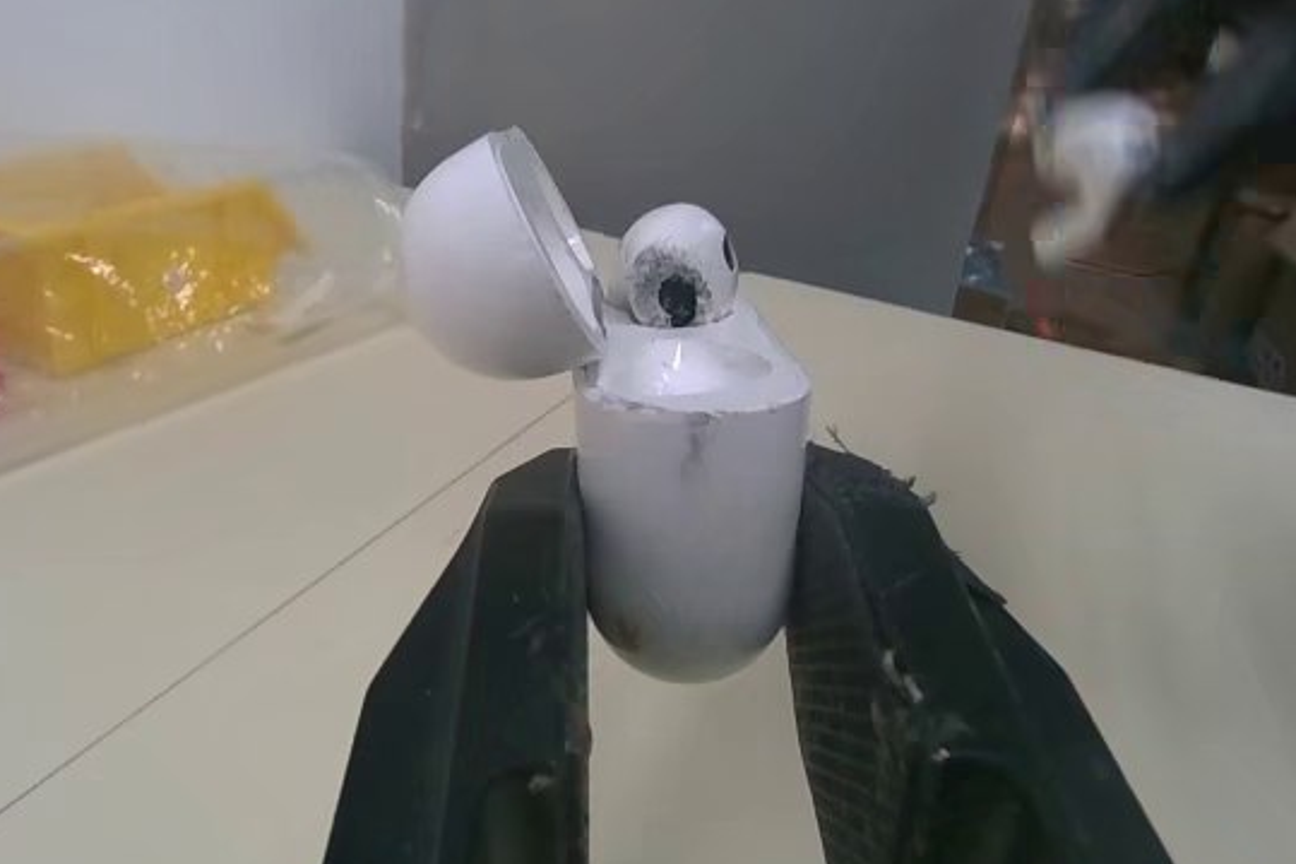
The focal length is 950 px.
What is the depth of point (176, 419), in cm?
42.3
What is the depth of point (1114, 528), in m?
0.400
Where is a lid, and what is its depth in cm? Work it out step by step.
Position in the image: (503, 292)
Opposite edges: (440, 164), (546, 375)
Apparent size = sqrt((546 - 440)^2 + (375 - 164)^2) = 236 px
Physical size: about 1.9 cm
Distance = focal length * physical size / apparent size = 950 * 1.9 / 236 = 7.6 cm
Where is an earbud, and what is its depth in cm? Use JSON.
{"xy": [676, 251], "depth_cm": 8.0}
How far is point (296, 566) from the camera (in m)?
0.338
